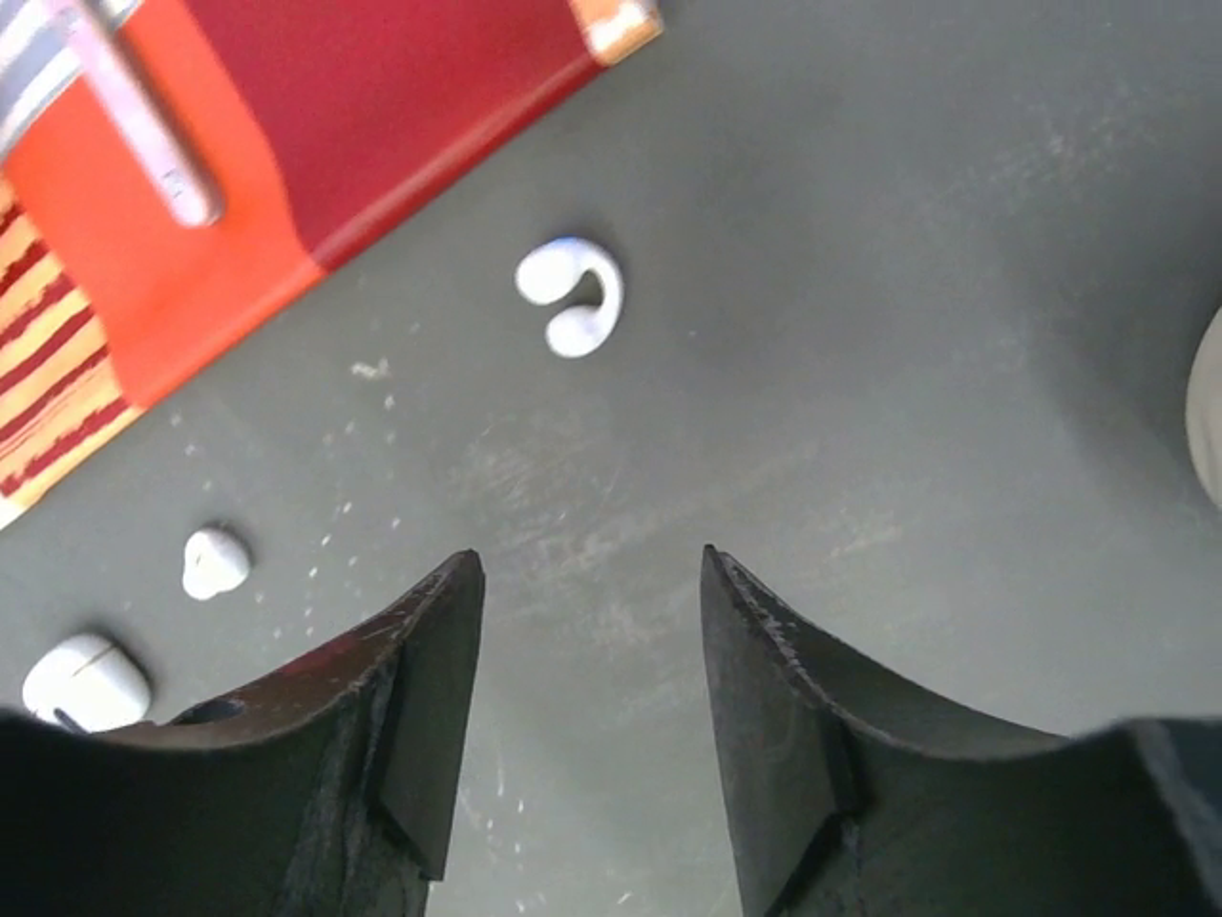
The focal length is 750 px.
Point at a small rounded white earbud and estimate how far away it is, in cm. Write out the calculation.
Position in the image: (554, 268)
Opposite edges: (548, 242), (602, 341)
Size in the image = sqrt((602 - 548)^2 + (341 - 242)^2) = 113 px
True size: about 2.7 cm
Depth = focal length * true size / size in the image = 750 * 2.7 / 113 = 17.9 cm
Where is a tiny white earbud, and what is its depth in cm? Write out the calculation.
Position in the image: (214, 558)
Opposite edges: (200, 529), (225, 591)
Size in the image = sqrt((225 - 200)^2 + (591 - 529)^2) = 67 px
True size: about 2.3 cm
Depth = focal length * true size / size in the image = 750 * 2.3 / 67 = 25.7 cm
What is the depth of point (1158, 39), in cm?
13.7
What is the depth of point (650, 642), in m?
0.22
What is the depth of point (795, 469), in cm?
19.0
